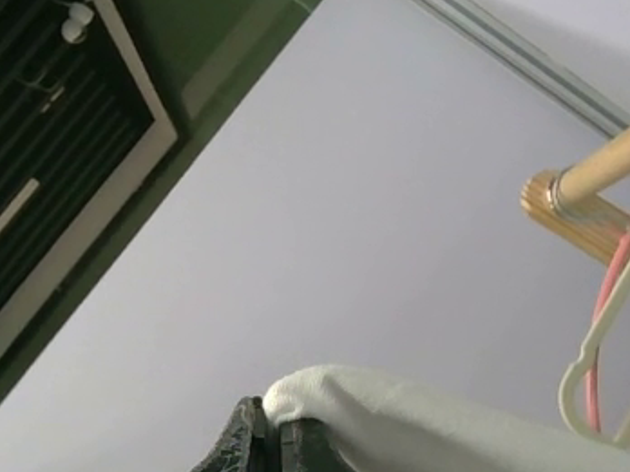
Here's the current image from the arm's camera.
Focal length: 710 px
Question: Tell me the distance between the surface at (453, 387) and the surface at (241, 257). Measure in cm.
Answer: approx 32.5 centimetres

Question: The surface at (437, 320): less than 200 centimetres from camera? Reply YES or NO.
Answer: YES

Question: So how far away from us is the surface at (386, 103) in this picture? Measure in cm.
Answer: About 95.9 centimetres from the camera.

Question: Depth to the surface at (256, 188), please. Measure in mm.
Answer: The surface at (256, 188) sits about 945 millimetres away.

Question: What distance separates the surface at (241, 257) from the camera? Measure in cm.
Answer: Around 93.3 centimetres.

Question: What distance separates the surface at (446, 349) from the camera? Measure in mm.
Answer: 921 millimetres, roughly.

